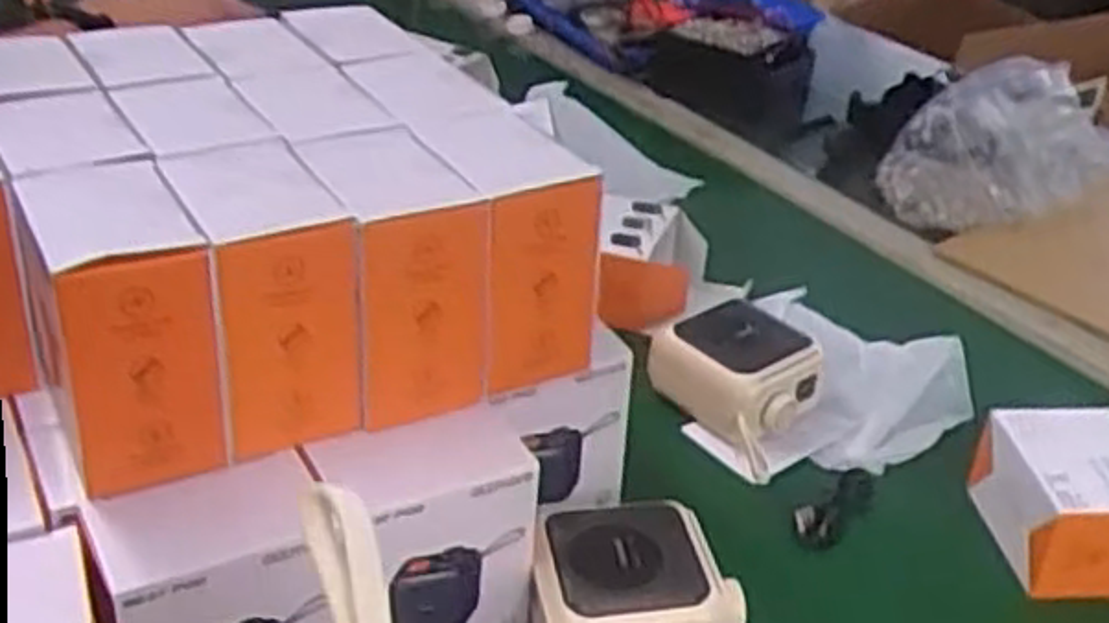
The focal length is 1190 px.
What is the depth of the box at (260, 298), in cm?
56.1
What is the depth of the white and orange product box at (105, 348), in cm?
53.4
